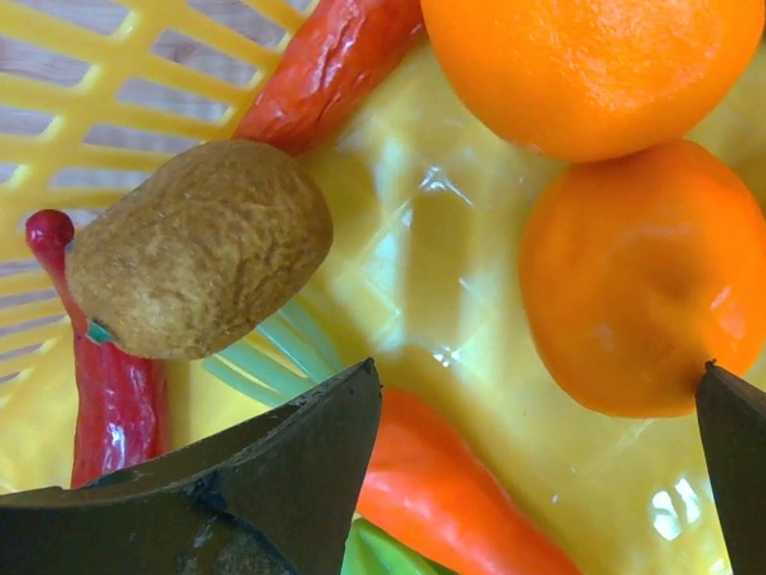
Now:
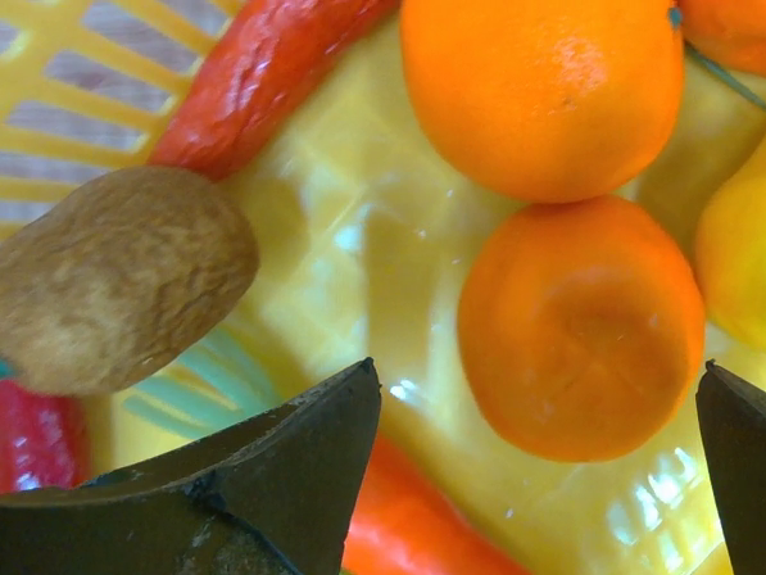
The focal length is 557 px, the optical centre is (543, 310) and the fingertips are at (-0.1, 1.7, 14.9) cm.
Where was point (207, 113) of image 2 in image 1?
[293, 90]
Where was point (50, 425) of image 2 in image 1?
[137, 380]
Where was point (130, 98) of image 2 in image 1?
[218, 70]
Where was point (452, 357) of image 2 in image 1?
[507, 339]
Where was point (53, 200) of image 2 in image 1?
[148, 172]
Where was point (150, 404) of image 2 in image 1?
[228, 367]
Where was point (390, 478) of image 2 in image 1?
[443, 455]
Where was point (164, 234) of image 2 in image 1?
[246, 210]
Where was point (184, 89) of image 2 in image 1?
[272, 65]
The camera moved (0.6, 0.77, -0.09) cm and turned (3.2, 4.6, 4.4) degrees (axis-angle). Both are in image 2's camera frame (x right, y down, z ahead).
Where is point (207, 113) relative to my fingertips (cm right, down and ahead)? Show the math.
In image 1: (293, 90)
Lens distortion: small
Without the rotation = (293, 90) rotated by (-3.2, -4.6, -4.4) degrees = (227, 139)
Parallax in y = 139 - 113 = 26 px
Pixels from centre = 139 - 310 = -171 px
Depth = (focal length · move down - pixels from centre · move ahead) / parallax = (557 · 0.77 - (-171) · (-0.09)) / 26 = (428.89 - 15.39) / 26 = 413.5 / 26 = 15.9 cm
Right of the camera = (x - centre x) · depth / focal length = (207 - 543) · 15.9 / 557 = -9.6 cm
Down from the camera = (y - centre y) · depth / focal length = (113 - 310) · 15.9 / 557 = -5.6 cm
Offset = (right, down, depth) - fingertips = (-9.6, -5.6, 15.9) - (-0.1, 1.7, 14.9) = (-9.5, -7.3, 1.0) cm
If I closed now, would that point be between the fingertips? no
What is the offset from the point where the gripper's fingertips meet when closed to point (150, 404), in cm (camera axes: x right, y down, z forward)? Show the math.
In image 1: (228, 367)
Lens distortion: small
Without the rotation = (228, 367) rotated by (-3.2, -4.6, -4.4) degrees = (170, 430)
Parallax in y = 430 - 404 = 26 px
Pixels from centre = 430 - 310 = 120 px
Depth = (focal length · move down - pixels from centre · move ahead) / parallax = (557 · 0.77 - 120 · (-0.09)) / 26 = (428.89 - (-10.8)) / 26 = 439.69 / 26 = 16.9 cm
Right of the camera ≈ -12.1 cm
Down from the camera ≈ 2.9 cm
Offset = (right, down, depth) - fingertips = (-12.1, 2.9, 16.9) - (-0.1, 1.7, 14.9) = (-12.0, 1.2, 2.0) cm
If I closed now, would that point be between the fingertips? no
